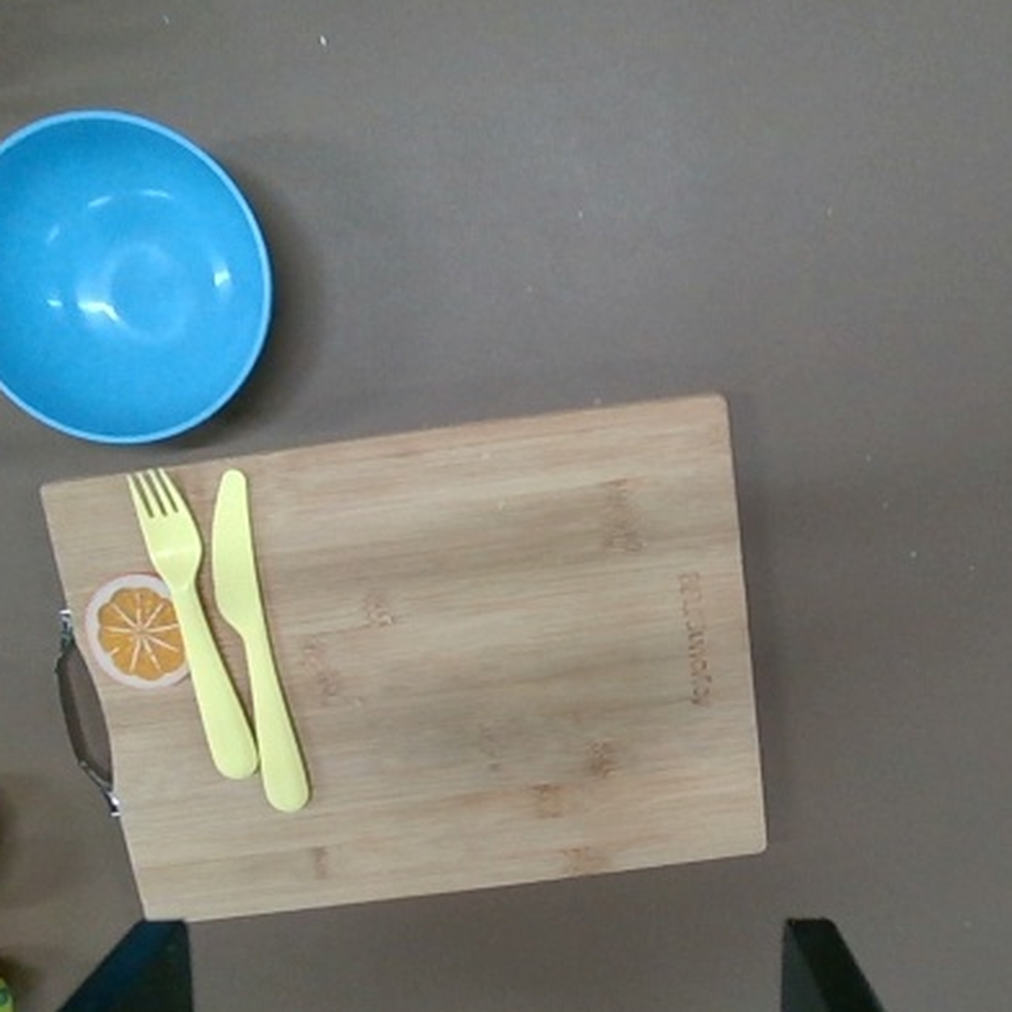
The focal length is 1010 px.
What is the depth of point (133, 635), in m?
0.487
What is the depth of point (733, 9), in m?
0.442
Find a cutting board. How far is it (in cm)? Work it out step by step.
Position in the image: (506, 601)
Edge pixels: (103, 701), (745, 623)
Size in pixels = sqrt((745 - 103)^2 + (701 - 623)^2) = 647 px
Physical size: about 32.0 cm
Depth = focal length * physical size / size in pixels = 1010 * 32.0 / 647 = 50.0 cm
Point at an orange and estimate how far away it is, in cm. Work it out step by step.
Position in the image: (133, 635)
Edge pixels: (119, 579), (144, 687)
Size in pixels = sqrt((144 - 119)^2 + (687 - 579)^2) = 111 px
Physical size: about 5.5 cm
Depth = focal length * physical size / size in pixels = 1010 * 5.5 / 111 = 50.0 cm
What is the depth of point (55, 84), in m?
0.445
